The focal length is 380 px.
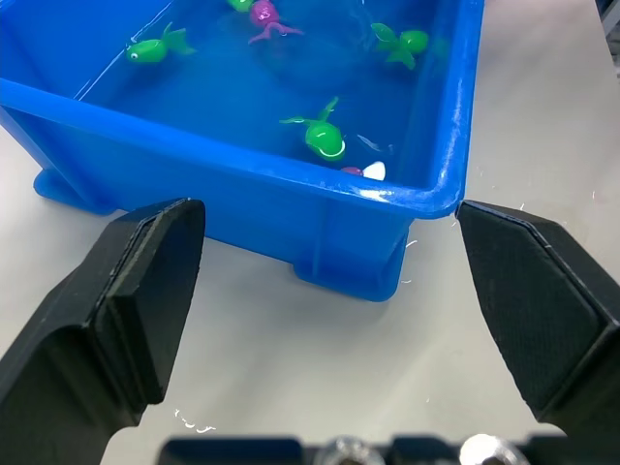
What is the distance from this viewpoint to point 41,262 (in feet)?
0.589

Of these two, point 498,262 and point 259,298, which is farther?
point 259,298

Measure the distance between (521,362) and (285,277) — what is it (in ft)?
0.394

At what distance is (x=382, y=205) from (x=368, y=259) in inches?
1.88

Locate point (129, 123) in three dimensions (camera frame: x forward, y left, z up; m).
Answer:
(0.119, 0.057, 0.033)

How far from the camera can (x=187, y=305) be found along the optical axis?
0.274 feet

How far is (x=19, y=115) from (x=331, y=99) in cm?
14.6

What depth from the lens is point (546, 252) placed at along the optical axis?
0.218 feet

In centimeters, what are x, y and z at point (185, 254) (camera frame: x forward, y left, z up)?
(8.0, 2.6, -0.5)

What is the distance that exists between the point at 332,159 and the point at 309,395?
0.111 m

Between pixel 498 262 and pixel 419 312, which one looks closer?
pixel 498 262

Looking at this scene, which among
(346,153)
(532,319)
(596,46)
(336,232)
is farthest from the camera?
(596,46)

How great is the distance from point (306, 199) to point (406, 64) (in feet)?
0.505

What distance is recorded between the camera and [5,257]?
7.13 inches

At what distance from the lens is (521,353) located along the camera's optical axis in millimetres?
72

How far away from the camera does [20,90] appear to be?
0.124 meters

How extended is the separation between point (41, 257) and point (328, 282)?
0.453ft

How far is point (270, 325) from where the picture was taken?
16.9 centimetres

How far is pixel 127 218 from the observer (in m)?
0.076

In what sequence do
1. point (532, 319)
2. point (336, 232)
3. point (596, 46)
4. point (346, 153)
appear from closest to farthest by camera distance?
point (532, 319) → point (336, 232) → point (346, 153) → point (596, 46)

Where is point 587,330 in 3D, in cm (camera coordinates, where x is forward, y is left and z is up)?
(5.7, -4.2, -1.5)

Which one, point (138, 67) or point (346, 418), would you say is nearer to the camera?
point (346, 418)

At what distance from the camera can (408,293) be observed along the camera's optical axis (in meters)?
0.175
